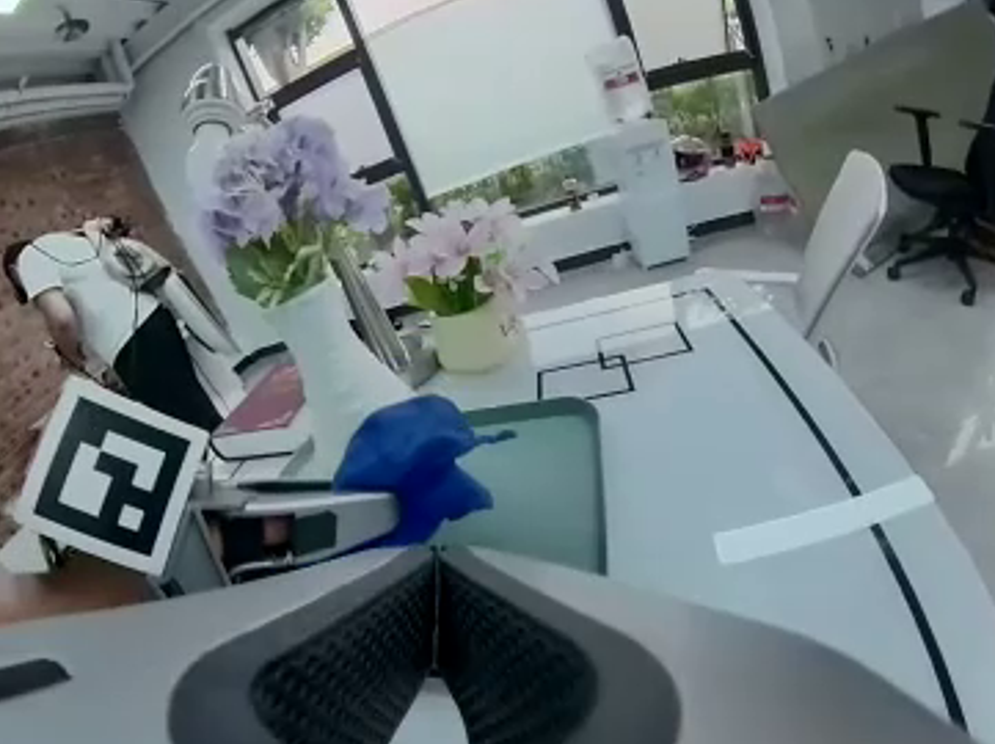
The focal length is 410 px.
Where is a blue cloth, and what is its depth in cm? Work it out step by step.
Pixel: (406, 450)
Opposite edges: (351, 440), (483, 508)
Apparent span = √((483 − 351)² + (508 − 440)²) = 148 px
True span ≈ 9.1 cm
Distance from the camera = focal length × true span ÷ apparent span = 410 × 9.1 ÷ 148 = 25.2 cm
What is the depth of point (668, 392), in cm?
36.6
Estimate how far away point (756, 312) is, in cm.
41.4
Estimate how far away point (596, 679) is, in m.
0.053
